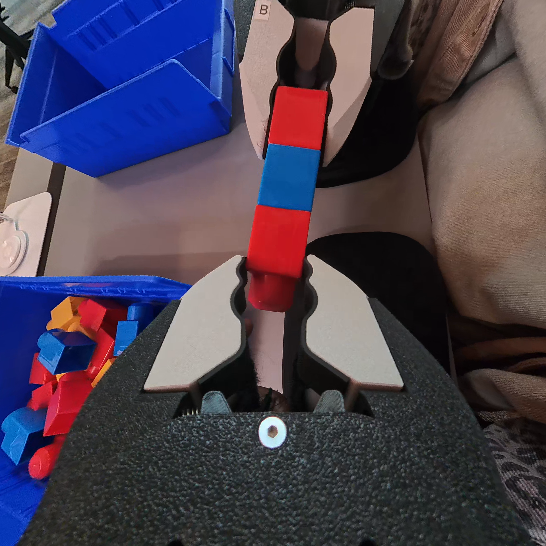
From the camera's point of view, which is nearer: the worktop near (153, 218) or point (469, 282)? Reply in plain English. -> The nearer one is point (469, 282).
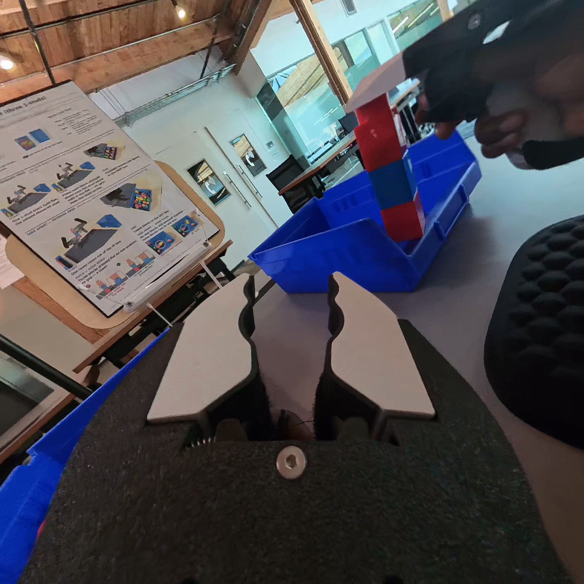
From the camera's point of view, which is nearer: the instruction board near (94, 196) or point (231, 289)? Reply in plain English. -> The nearer one is point (231, 289).
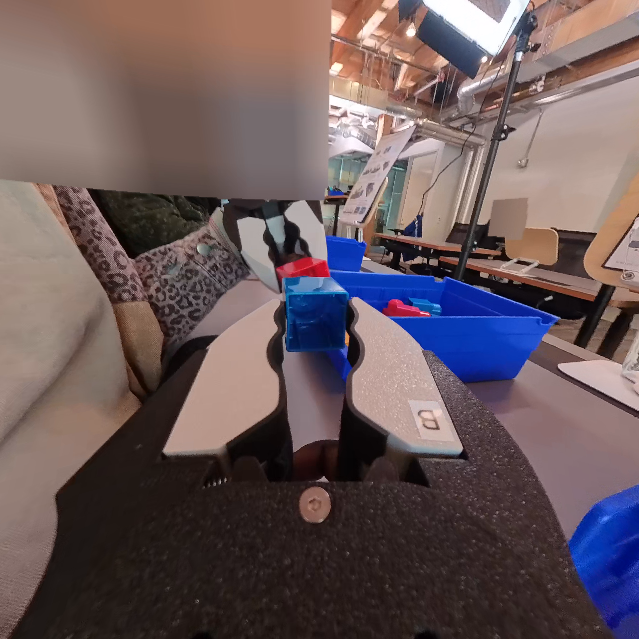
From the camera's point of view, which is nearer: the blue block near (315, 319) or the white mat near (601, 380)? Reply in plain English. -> The nearer one is the blue block.
